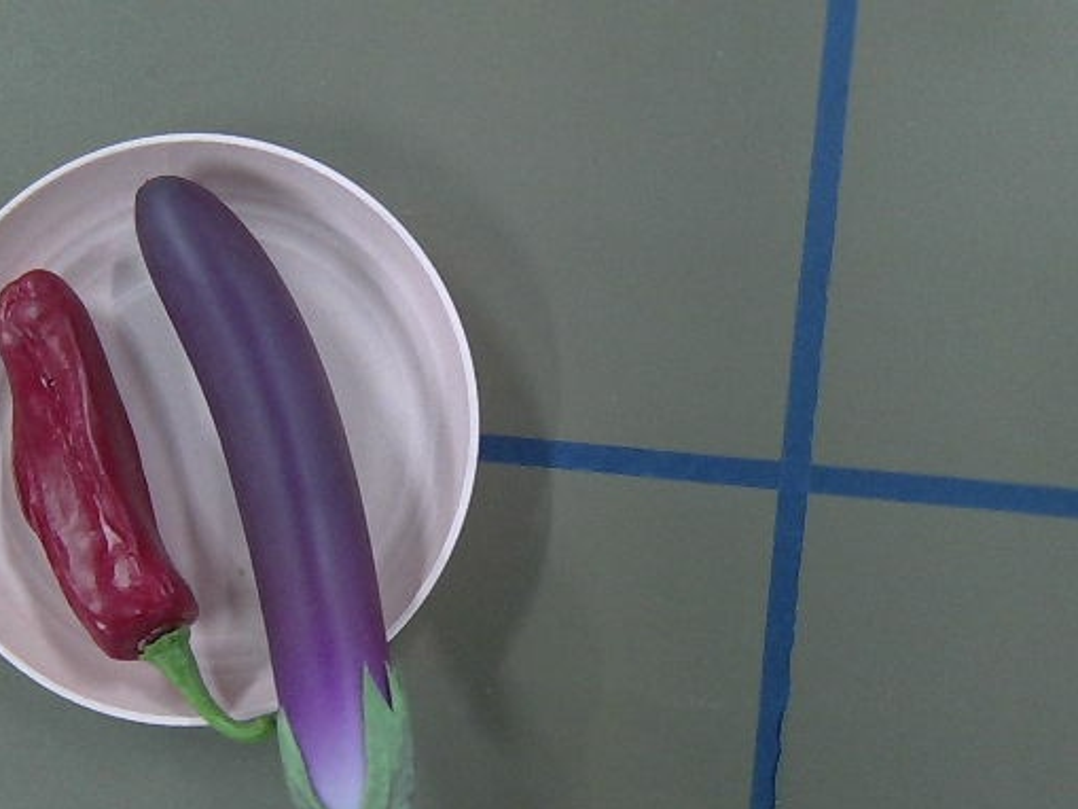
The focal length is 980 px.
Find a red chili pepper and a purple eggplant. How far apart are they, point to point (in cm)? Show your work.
Red chili pepper: pixel (77, 460), depth: about 32.5 cm
Purple eggplant: pixel (234, 312), depth: about 31.1 cm
Gap in the image plane: about 7.2 cm
Depth gap = 32.5 - 31.1 = 1.4 cm
Distance = sqrt(gap in the image plane^2 + depth gap^2) = sqrt(7.2^2 + 1.4^2) = 7.3 cm
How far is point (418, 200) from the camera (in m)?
0.352
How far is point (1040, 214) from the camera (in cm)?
33.2
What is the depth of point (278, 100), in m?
0.358
